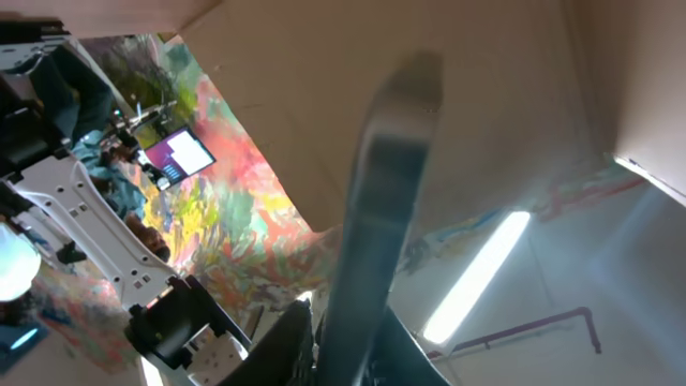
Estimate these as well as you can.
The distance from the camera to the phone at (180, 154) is 226 centimetres.
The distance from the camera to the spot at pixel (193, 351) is 41 centimetres.
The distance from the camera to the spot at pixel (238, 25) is 78 centimetres.
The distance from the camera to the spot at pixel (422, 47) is 77 centimetres.
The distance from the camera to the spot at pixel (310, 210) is 103 centimetres.
